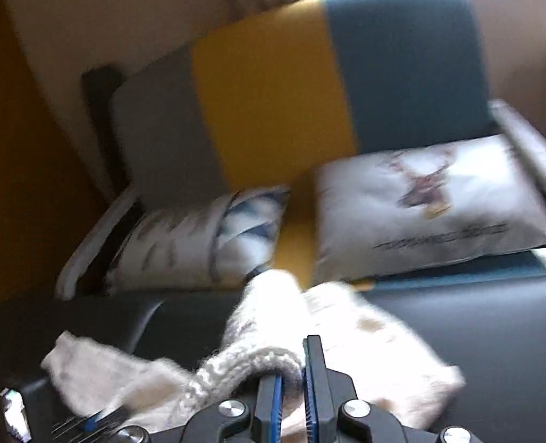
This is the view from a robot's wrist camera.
estimated 3D distance, the spot at (472, 65) to the spot at (208, 339) = 82.0 cm
which farther the spot at (208, 339) or the spot at (438, 348) = the spot at (208, 339)
the spot at (85, 265) z distance from camera = 84.4 cm
viewer distance to the spot at (301, 210) = 93.4 cm
the spot at (35, 219) range from camera = 114.9 cm
the spot at (233, 226) z-depth = 77.8 cm
